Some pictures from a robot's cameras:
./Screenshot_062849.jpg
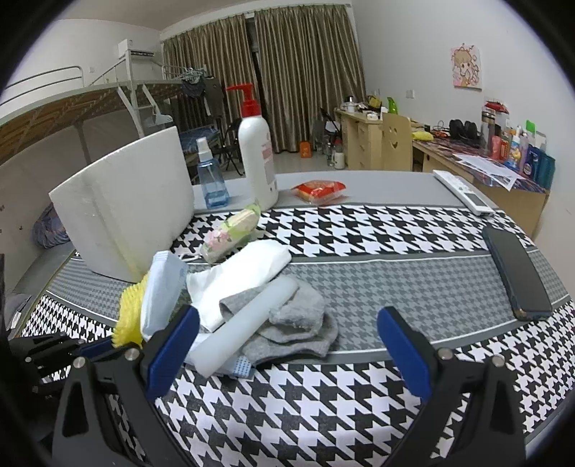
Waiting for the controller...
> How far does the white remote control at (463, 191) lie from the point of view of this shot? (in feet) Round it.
Relative to the camera, the white remote control at (463, 191) sits at a depth of 1 ft.
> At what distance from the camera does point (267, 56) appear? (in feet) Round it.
From the lens, point (267, 56) is about 8 ft away.
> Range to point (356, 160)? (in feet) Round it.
The depth of point (356, 160) is 8 ft.
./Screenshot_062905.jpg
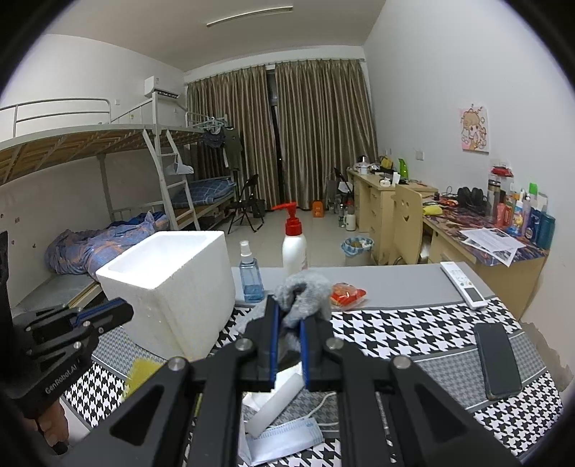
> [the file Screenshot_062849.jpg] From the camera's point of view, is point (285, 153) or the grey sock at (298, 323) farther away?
Looking at the grey sock at (298, 323) and point (285, 153), the one further back is point (285, 153).
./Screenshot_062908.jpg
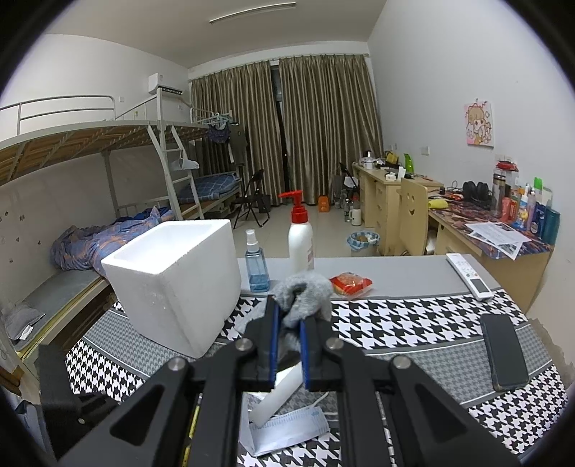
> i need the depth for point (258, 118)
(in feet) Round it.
The distance between the camera and point (258, 118) comes out to 11 ft.
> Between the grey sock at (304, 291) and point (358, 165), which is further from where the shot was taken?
Out of point (358, 165) and the grey sock at (304, 291), the one further from the camera is point (358, 165).
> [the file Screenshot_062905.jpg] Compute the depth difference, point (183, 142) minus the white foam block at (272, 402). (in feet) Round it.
Along the optical axis, point (183, 142) is offset behind the white foam block at (272, 402) by 9 ft.
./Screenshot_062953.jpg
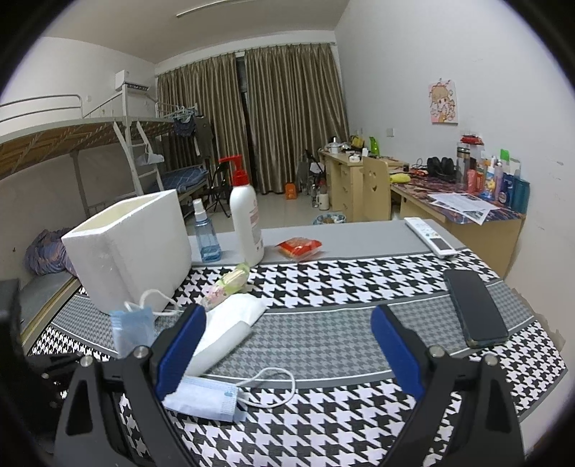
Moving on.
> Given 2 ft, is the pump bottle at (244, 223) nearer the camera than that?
Yes.
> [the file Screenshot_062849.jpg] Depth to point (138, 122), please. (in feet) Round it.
Measured from the camera, point (138, 122) is 4 ft away.
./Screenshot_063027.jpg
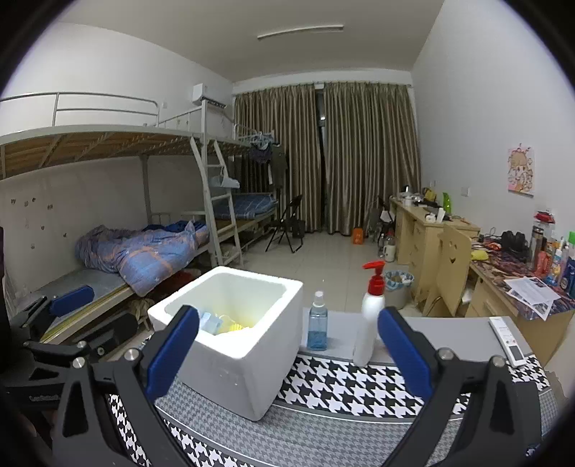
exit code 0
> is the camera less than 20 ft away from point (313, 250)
Yes.
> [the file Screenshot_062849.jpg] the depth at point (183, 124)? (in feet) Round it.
The distance between the lens and point (183, 124) is 11 ft.
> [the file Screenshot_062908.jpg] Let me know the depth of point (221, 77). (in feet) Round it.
The camera sees point (221, 77) at a depth of 10 ft.
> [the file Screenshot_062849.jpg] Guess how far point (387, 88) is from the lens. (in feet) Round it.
Looking through the camera, point (387, 88) is about 6 ft away.
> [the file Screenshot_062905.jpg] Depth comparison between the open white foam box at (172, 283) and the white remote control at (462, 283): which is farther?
For the open white foam box at (172, 283) versus the white remote control at (462, 283), the deeper object is the white remote control.
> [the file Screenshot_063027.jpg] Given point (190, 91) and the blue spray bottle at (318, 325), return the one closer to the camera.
For point (190, 91) versus the blue spray bottle at (318, 325), closer to the camera is the blue spray bottle at (318, 325).
